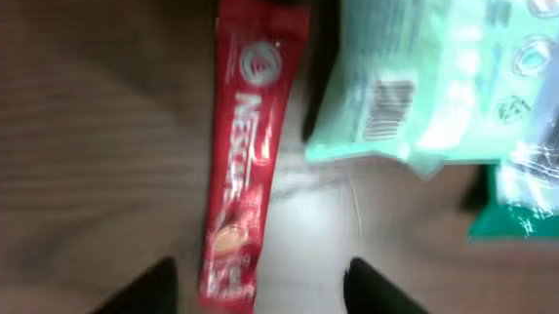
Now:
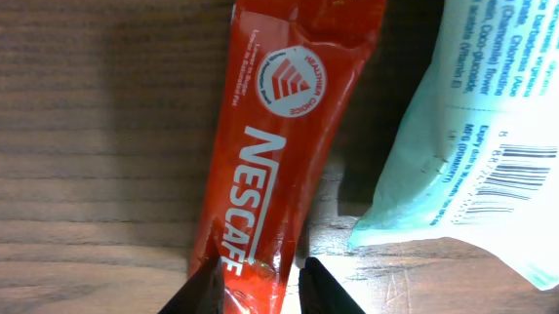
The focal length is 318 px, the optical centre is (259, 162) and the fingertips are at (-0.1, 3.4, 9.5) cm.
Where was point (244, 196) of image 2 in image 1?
[239, 139]
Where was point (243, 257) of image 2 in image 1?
[242, 183]
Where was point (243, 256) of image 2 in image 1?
[242, 182]
